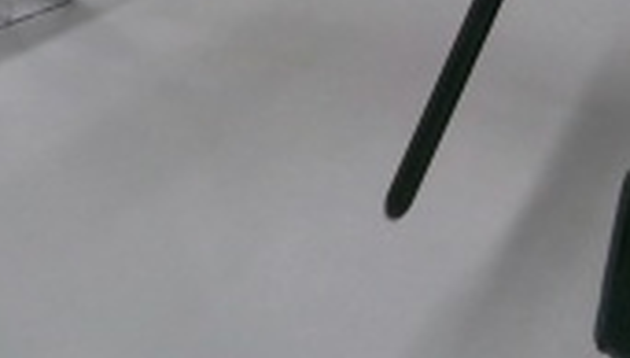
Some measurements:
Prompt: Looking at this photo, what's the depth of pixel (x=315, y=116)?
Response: 31.5 cm.

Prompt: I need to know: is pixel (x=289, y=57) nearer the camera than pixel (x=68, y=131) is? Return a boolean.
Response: False

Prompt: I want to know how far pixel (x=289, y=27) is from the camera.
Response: 36.8 cm.

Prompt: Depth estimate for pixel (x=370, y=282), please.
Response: 24.9 cm.

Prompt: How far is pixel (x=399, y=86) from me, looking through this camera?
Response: 34.9 cm.

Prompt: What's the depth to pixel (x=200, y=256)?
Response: 23.9 cm.

